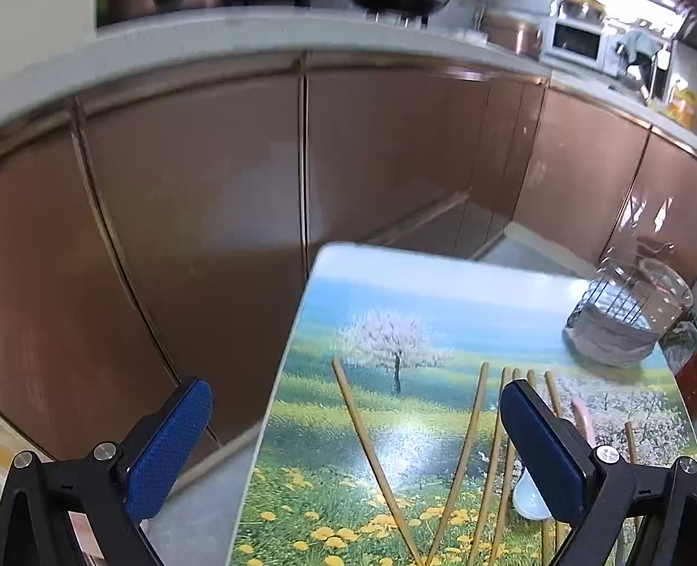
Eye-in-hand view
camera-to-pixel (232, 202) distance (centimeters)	37.5
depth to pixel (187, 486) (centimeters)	60.4
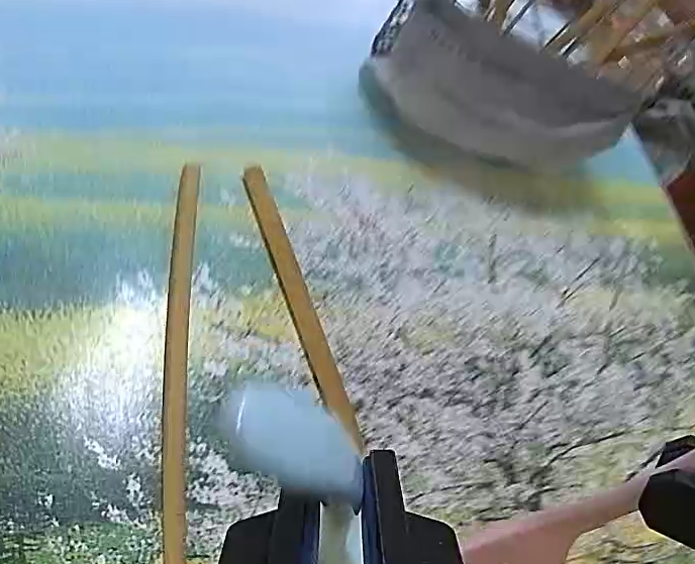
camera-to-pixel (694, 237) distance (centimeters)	89.0
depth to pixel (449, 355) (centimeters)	26.0
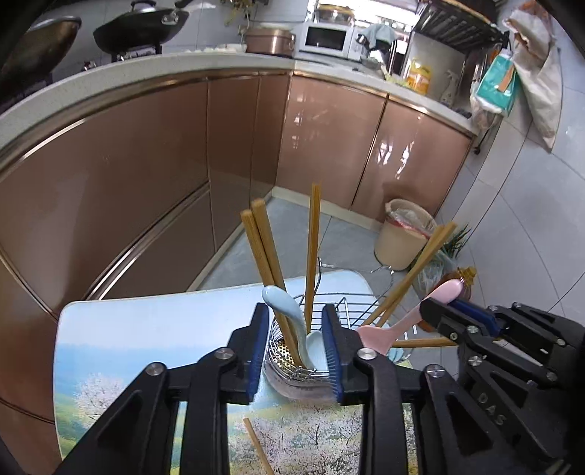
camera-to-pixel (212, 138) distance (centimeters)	58.3
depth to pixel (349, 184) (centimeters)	114.1
